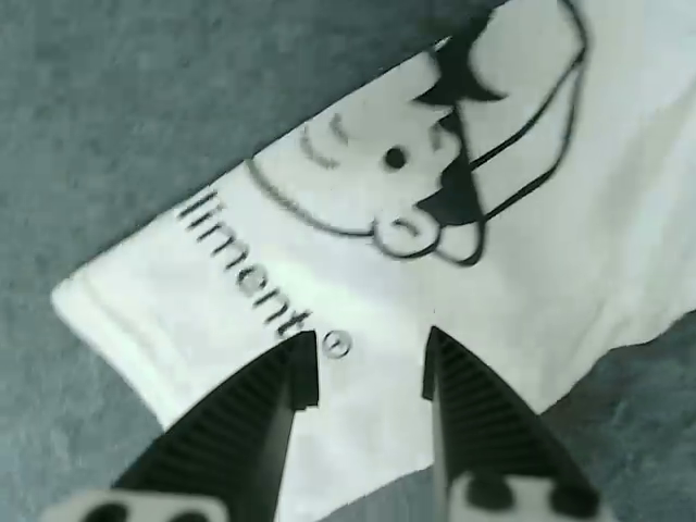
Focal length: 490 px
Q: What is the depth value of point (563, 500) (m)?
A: Looking through the camera, point (563, 500) is about 0.073 m away.
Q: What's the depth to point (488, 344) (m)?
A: The camera is separated from point (488, 344) by 0.211 m.
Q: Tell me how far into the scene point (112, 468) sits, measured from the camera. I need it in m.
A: The distance between the camera and point (112, 468) comes out to 0.232 m.
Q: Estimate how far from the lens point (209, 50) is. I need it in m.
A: The distance between the camera and point (209, 50) comes out to 0.199 m.
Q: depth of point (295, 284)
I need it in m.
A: The distance from the camera to point (295, 284) is 0.212 m.
